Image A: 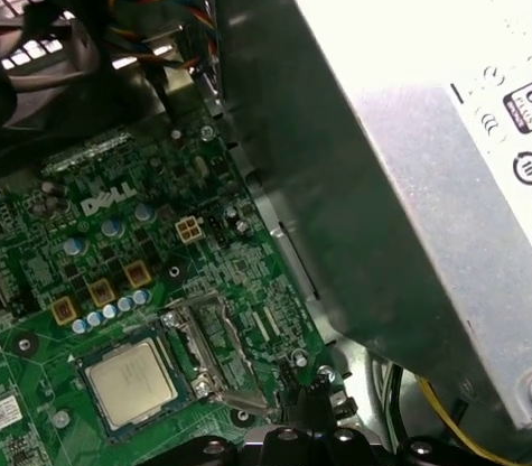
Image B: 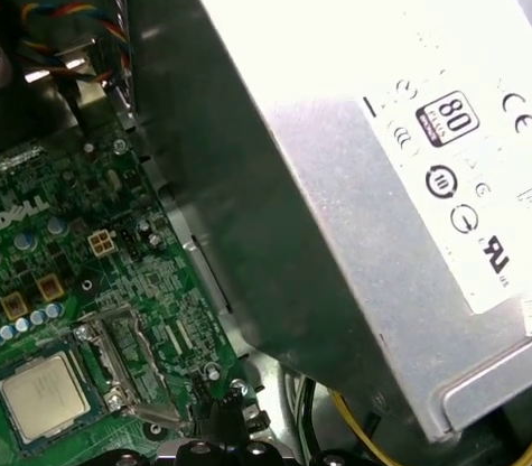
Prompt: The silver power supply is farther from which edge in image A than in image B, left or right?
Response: left

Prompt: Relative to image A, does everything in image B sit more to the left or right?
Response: left

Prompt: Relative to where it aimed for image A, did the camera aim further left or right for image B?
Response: right

